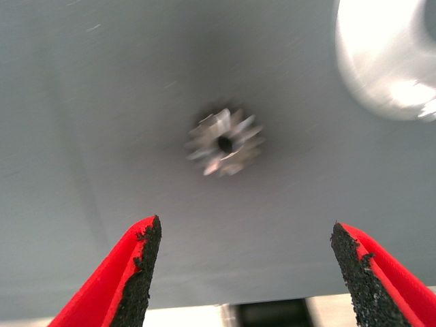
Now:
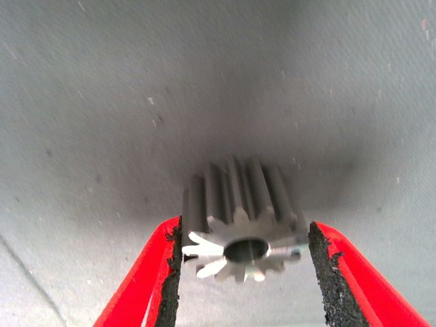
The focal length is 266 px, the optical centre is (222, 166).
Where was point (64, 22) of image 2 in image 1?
[138, 42]
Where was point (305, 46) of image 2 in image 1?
[247, 46]
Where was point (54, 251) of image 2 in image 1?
[114, 184]
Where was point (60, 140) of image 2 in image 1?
[129, 102]
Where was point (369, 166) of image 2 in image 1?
[298, 113]
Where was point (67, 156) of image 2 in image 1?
[131, 112]
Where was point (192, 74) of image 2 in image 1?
[195, 63]
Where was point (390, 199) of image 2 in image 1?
[319, 137]
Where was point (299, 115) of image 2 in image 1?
[251, 82]
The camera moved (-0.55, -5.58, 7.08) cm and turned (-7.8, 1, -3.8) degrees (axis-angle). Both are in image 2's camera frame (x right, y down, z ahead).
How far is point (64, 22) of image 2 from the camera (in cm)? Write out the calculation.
In image 1: (138, 42)
Lens distortion: small
Corrected for the turn = (138, 42) rotated by (7.8, -1, 3.8) degrees = (136, -12)
Parallax in x = 136 - 64 = 72 px
Pixels from centre = 136 - 222 = -86 px
Depth = (focal length * move right - pixels from centre * move ahead) / parallax = (266 * (-0.55) - (-86) * 7.08) / 72 = (-146.3 - (-608.88)) / 72 = 462.58 / 72 = 6.4 cm
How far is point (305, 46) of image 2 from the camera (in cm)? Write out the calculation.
In image 1: (247, 46)
Lens distortion: small
Corrected for the turn = (247, 46) rotated by (7.8, -1, 3.8) degrees = (254, 2)
Parallax in x = 254 - 305 = -51 px
Pixels from centre = 254 - 222 = 32 px
Depth = (focal length * move right - pixels from centre * move ahead) / parallax = (266 * (-0.55) - 32 * 7.08) / (-51) = (-146.3 - 226.56) / (-51) = -372.86 / (-51) = 7.3 cm
